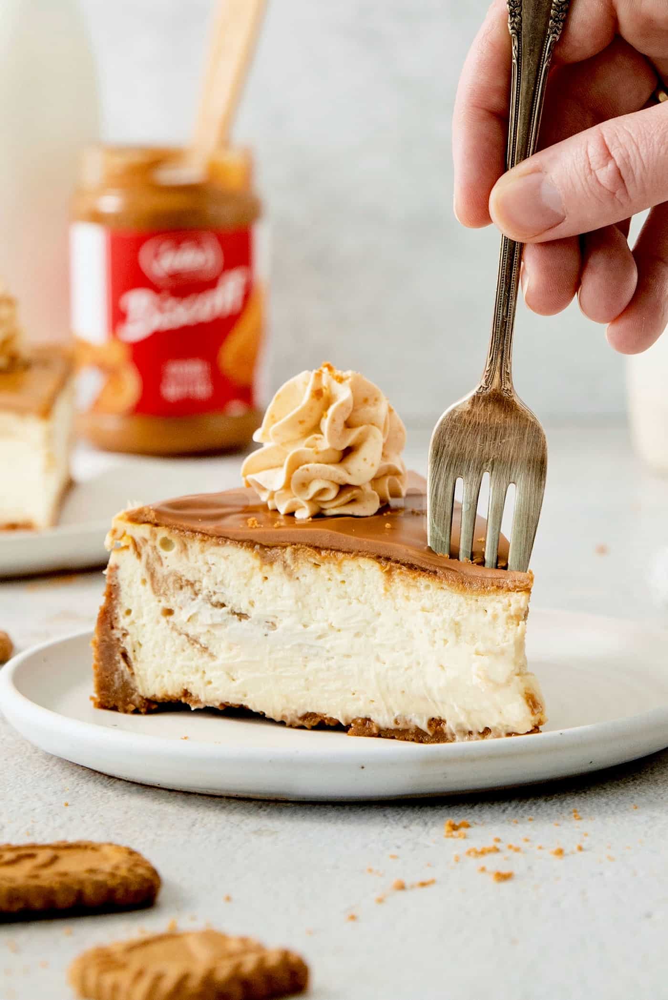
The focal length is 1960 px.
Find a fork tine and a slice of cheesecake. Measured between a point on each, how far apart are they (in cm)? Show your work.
Fork tine: at (525, 521), depth ~ 45.9 cm
Slice of cheesecake: at (314, 621), depth ~ 47.1 cm
Difference across the image ~ 5.5 cm
Depth difference = 47.1 - 45.9 = 1.2 cm
Straight-line distance = sqrt(difference across the image**2 + depth difference**2) = sqrt(5.5**2 + 1.2**2) = 5.6 cm
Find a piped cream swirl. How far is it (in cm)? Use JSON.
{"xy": [328, 446], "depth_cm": 48.9}
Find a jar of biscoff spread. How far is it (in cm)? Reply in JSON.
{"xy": [166, 299], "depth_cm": 78.8}
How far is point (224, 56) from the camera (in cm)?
79.2
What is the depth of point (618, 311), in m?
0.519
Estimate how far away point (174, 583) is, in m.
0.480
